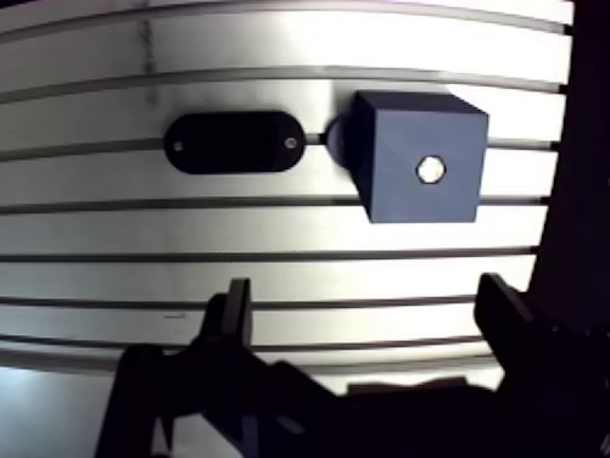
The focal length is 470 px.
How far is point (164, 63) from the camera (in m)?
0.315
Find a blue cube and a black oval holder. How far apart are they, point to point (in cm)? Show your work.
Blue cube: pixel (418, 158), depth ~ 27.6 cm
Black oval holder: pixel (231, 141), depth ~ 33.2 cm
Gap in the image plane ~ 12.1 cm
Depth gap = 33.2 - 27.6 = 5.6 cm
Total distance = sqrt(gap in the image plane**2 + depth gap**2) = sqrt(12.1**2 + 5.6**2) = 13.3 cm
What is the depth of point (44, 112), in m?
0.328
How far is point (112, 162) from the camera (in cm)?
34.9
